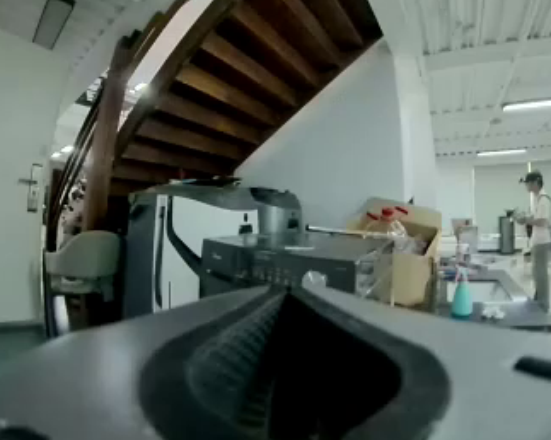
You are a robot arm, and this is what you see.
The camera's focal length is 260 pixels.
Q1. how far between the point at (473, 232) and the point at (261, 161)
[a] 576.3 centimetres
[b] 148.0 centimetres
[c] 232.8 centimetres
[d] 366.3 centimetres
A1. a

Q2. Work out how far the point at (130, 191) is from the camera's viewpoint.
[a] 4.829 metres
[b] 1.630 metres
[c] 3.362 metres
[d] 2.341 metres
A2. d

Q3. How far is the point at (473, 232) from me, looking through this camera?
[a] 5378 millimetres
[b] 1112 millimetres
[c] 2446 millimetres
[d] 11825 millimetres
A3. a

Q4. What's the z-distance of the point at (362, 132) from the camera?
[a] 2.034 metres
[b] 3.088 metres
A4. a

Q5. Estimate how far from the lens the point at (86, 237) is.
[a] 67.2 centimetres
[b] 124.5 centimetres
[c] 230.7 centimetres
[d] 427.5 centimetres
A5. b

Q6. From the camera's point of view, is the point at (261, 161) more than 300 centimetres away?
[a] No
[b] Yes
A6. a

